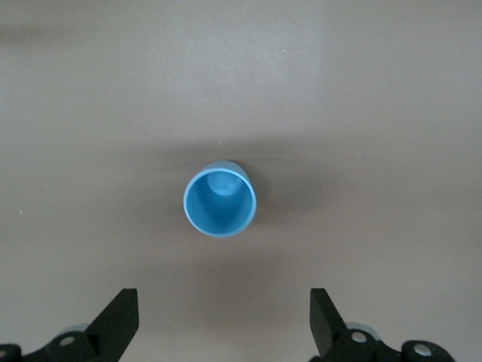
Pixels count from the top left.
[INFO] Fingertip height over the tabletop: 26.1 cm
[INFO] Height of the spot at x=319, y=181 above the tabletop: 0.0 cm
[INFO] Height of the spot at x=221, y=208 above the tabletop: 3.3 cm
